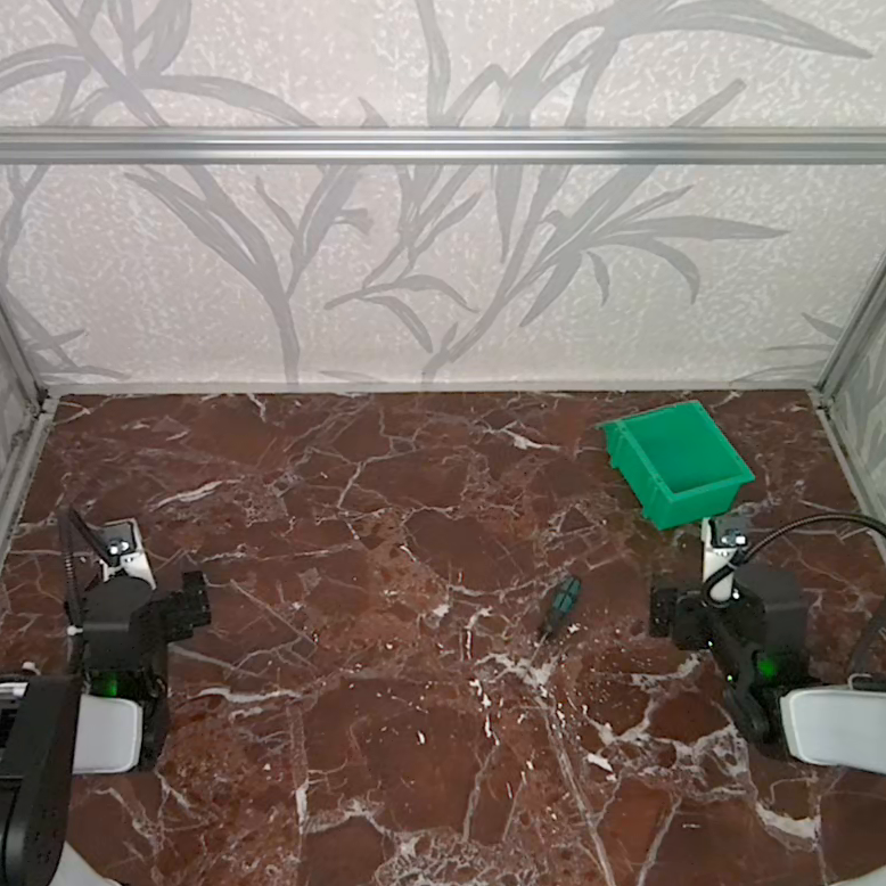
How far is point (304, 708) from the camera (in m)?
0.93
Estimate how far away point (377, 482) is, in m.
1.13
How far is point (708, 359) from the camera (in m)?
1.26
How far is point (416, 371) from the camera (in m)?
1.26
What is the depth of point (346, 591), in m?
1.02
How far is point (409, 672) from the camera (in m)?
0.96
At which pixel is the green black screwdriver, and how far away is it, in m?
(569, 596), 0.997 m
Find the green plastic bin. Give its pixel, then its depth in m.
(675, 462), 1.052 m
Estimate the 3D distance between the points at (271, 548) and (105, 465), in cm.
27.8
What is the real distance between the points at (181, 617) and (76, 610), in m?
0.11
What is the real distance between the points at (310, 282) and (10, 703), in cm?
73.4
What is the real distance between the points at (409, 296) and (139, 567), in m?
0.54
